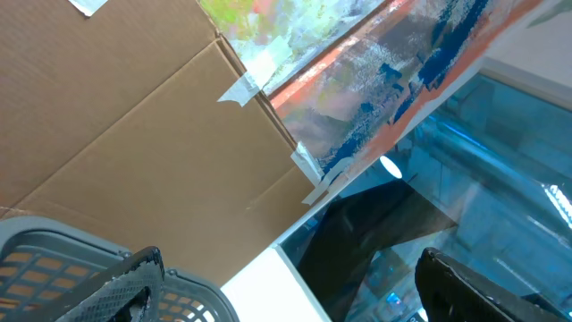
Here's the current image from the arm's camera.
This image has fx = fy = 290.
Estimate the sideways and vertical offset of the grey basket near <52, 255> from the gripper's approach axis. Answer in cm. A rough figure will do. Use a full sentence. In the gripper's own frame, pointing the fingers straight at the grey basket near <52, 255> calls for a shift of 30 cm left and 19 cm down.
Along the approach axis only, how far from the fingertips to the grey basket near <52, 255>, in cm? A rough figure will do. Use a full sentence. In the gripper's forward direction, the gap from the tips to the grey basket near <52, 255> measures 20 cm.
